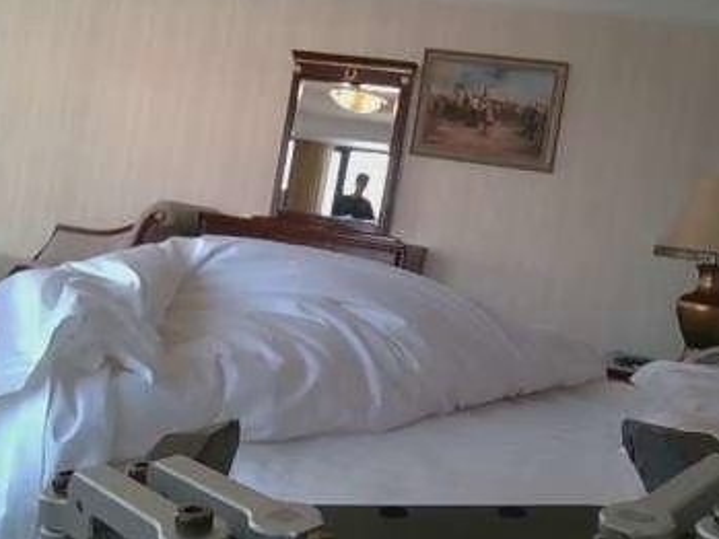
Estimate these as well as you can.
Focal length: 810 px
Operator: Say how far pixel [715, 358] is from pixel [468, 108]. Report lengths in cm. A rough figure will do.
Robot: roughly 226 centimeters
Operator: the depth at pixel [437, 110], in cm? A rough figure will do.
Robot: roughly 450 centimeters
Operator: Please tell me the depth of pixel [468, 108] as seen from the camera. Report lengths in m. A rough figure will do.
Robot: roughly 4.45 meters
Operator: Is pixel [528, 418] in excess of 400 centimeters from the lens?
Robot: no
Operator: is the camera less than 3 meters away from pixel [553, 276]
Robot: no
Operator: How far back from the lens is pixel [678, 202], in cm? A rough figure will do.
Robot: roughly 414 centimeters
